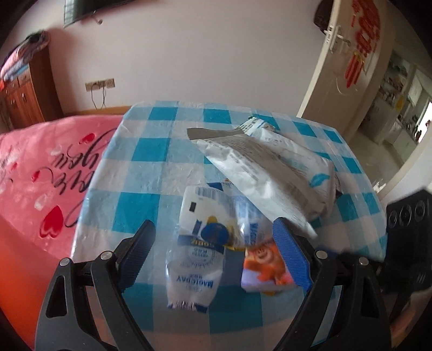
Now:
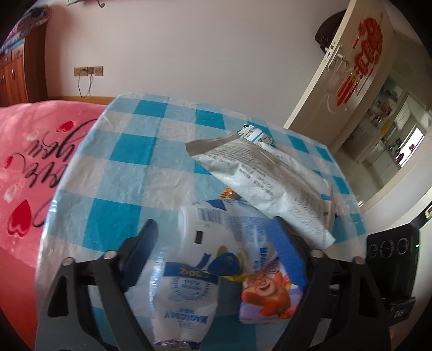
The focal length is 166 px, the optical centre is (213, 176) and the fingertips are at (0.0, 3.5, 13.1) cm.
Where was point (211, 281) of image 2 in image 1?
[216, 250]
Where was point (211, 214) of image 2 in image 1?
[206, 191]
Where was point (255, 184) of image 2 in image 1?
[243, 169]
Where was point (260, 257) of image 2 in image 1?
[250, 232]
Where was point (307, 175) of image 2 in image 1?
[305, 155]
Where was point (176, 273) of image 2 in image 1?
[187, 243]
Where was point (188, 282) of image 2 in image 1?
[197, 250]
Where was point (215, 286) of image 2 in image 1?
[221, 255]
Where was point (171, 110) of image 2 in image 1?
[181, 112]
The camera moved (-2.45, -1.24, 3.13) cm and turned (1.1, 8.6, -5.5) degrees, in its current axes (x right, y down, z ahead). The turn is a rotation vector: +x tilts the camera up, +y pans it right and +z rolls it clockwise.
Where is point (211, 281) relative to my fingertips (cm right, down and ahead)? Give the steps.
Same point in image 1: (216, 250)
Lens distortion: large, but it has little effect on this depth
With the camera's turn undone = (216, 250) rotated by (-1.1, -8.6, 5.5) degrees = (183, 253)
Disparity in x = 183 - 211 = -28 px
Pixels from centre = 183 - 213 = -30 px
Depth = (focal length * move right - pixels from centre * move ahead) / disparity = (166 * (-2.45) - (-30) * 3.13) / (-28) = (-406.7 - (-93.9)) / (-28) = -312.8 / (-28) = 11.2 cm
Right of the camera: about -0.2 cm
Down from the camera: about 8.3 cm
From the fingertips = (right, down, depth) - fingertips = (-0.2, 8.3, 11.2) - (0.0, 3.5, 13.1) = (-0.2, 4.8, -1.9) cm
Would the fingertips close on that exact spot? no
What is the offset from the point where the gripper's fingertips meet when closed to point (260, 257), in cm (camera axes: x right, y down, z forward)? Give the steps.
Same point in image 1: (250, 232)
Lens distortion: too large to triangulate
Estimated depth: about 11.5 cm
Right of the camera: about 3.7 cm
Down from the camera: about 6.4 cm
From the fingertips = (right, down, depth) - fingertips = (3.7, 6.4, 11.5) - (0.0, 3.5, 13.1) = (3.7, 2.9, -1.6) cm
Would the fingertips close on that exact spot? no
